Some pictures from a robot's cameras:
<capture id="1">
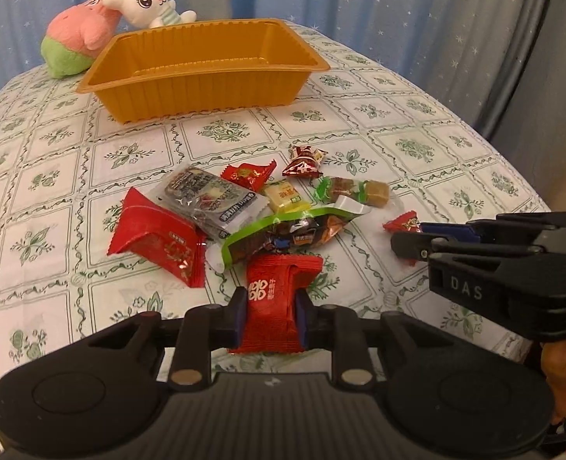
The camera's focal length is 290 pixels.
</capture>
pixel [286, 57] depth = 13.8 inches
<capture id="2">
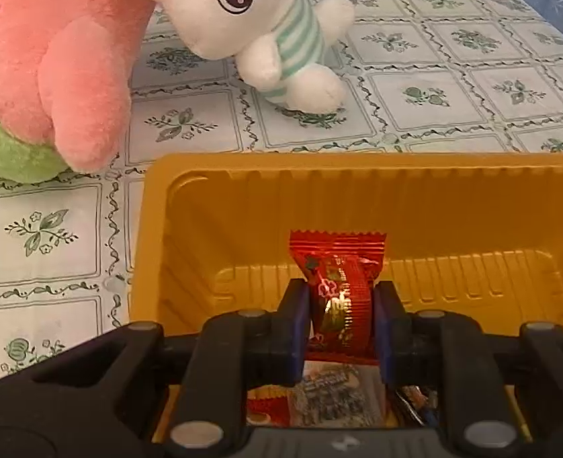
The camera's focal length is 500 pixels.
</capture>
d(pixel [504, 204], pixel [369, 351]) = 6.6 inches
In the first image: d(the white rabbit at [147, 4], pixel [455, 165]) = 22.2 inches
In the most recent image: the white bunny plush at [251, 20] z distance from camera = 11.8 inches
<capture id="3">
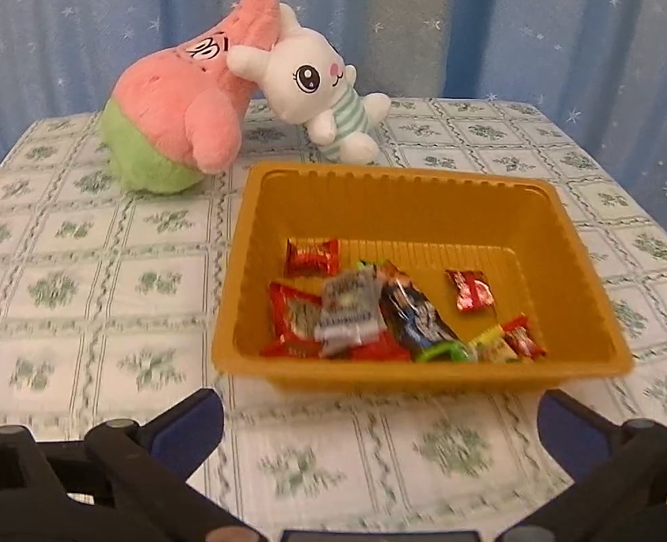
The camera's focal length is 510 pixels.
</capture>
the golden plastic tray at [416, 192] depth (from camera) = 16.9 inches
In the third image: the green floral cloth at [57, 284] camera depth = 15.8 inches
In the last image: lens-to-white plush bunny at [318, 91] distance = 19.3 inches
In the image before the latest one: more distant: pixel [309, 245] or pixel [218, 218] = pixel [218, 218]
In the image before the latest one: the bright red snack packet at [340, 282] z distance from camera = 6.0 inches
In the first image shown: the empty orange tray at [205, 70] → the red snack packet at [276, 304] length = 8.9 inches
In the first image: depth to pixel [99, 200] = 8.4 inches
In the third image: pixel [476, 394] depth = 13.6 inches
